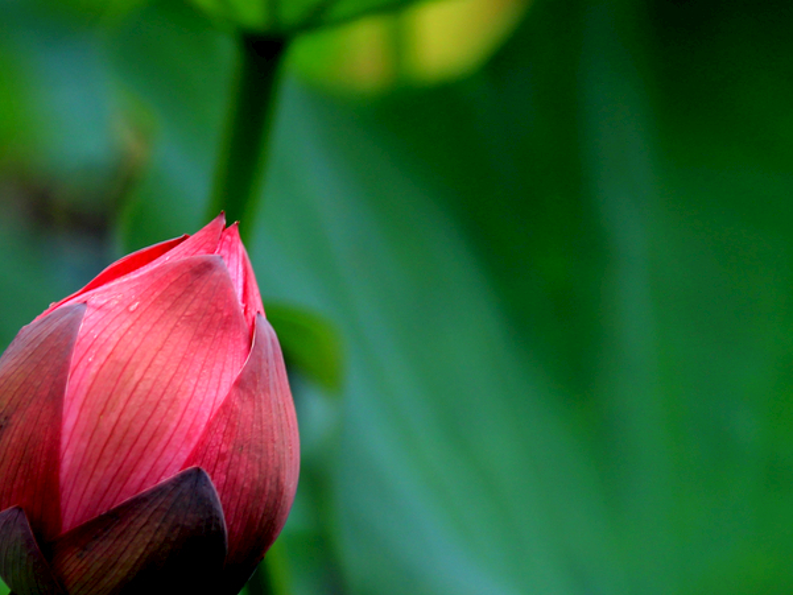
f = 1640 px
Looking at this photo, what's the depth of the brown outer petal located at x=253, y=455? Roughly 14.7 in
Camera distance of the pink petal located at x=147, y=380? Roughly 14.6 in
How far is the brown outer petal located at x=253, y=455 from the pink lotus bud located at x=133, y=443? Roughly 1.1 in
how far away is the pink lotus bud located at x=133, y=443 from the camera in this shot Roughly 14.6 in
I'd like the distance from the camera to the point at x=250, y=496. Roughly 14.7 in
